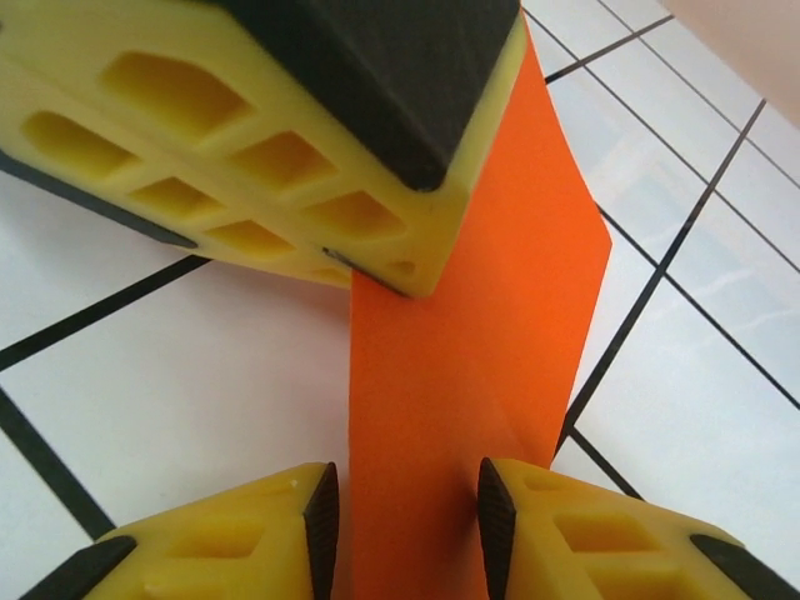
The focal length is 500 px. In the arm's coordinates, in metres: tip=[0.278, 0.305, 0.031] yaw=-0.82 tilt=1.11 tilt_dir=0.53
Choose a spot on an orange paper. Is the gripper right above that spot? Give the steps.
Orange paper: pixel (418, 388)
Spot straight below the gripper: (410, 487)
Error right in the picture: about -0.002 m
Error up in the picture: about 0.015 m
Picture right, in the arm's axes = (cos(yaw), sin(yaw)) = (cos(-0.82), sin(-0.82)) = (0.682, -0.731)
Picture up, in the arm's axes = (-sin(yaw), cos(yaw)) = (0.731, 0.682)
Move = error right * picture right + error up * picture up = -0.002 * (0.682, -0.731) + 0.015 * (0.731, 0.682) = (0.010, 0.012) m
Goal = tip + move = (0.278, 0.305) + (0.010, 0.012) = (0.288, 0.317) m
Length of the move = sqrt(0.010^2 + 0.012^2) = 0.016 m
Lined up (within 0.02 m)? 0.016 < 0.02, so yes
